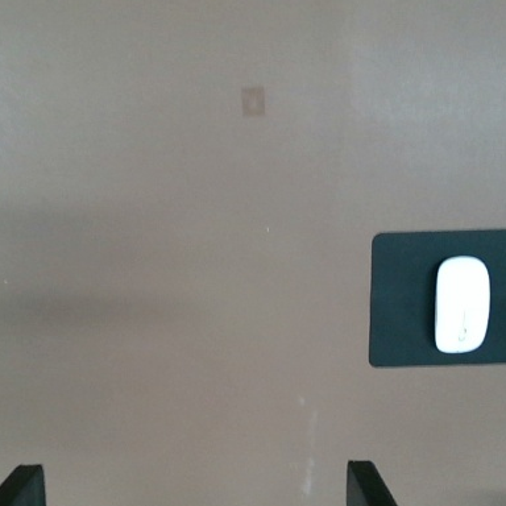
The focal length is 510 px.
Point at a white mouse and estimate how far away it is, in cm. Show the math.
Location: (463, 305)
Endpoints: (462, 256), (462, 352)
Span in the image = 352 - 256 = 96 px
Actual span ≈ 11.1 cm
Depth = focal length · actual span / span in the image = 510 · 11.1 / 96 = 59.0 cm
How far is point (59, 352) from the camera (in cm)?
61.1
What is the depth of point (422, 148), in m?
0.54
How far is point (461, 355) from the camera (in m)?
0.60
